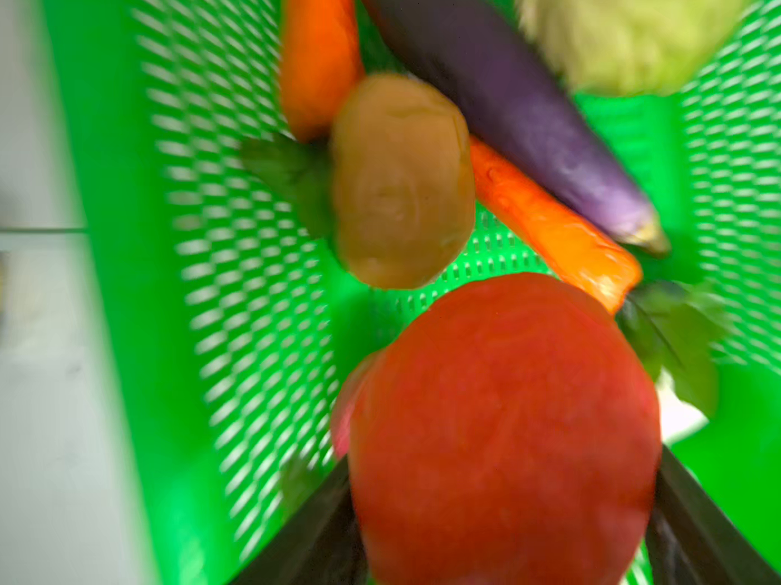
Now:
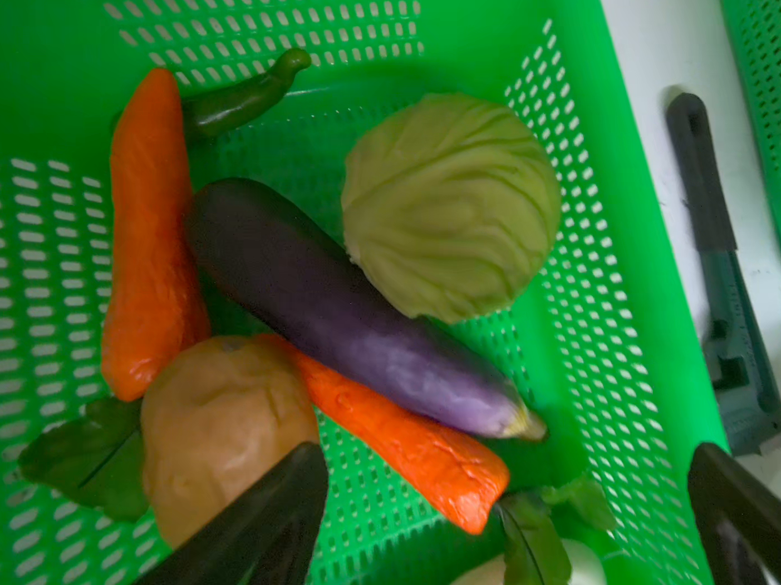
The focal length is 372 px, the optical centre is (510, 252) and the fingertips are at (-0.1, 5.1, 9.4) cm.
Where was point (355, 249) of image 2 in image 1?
[529, 3]
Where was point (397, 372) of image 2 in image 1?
[555, 146]
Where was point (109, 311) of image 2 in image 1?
[291, 41]
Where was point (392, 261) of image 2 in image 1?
out of view
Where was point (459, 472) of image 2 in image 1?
[600, 254]
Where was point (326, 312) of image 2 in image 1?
[495, 69]
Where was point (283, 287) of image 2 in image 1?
[455, 37]
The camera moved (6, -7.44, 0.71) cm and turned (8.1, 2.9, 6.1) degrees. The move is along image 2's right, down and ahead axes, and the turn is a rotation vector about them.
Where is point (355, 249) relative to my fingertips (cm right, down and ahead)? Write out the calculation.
Same point in image 1: (529, 3)
Lens distortion: small, but non-square pixels can throw off triangulation
Estimated depth ≈ 15.1 cm
Right of the camera = (x − centre x) × depth ÷ focal length = (355 − 510) × 15.1 ÷ 372 = -6.3 cm
Down from the camera = (y − centre y) × depth ÷ focal length = (249 − 252) × 15.1 ÷ 372 = -0.1 cm
From the fingertips = (right, down, depth) − fingertips = (-6.3, -0.1, 15.1) − (-0.1, 5.1, 9.4) = (-6.2, -5.2, 5.7) cm
Between the fingers? no
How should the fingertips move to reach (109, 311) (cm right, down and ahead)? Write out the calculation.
Same point in image 1: (291, 41)
Lens distortion: small, but non-square pixels can throw off triangulation
Estimated depth ≈ 15.7 cm
Right of the camera ≈ -16.9 cm
Down from the camera ≈ 2.3 cm
From the fingertips = (right, down, depth) − fingertips = (-16.9, 2.3, 15.7) − (-0.1, 5.1, 9.4) = (-16.8, -2.8, 6.3) cm
Between the fingers? no
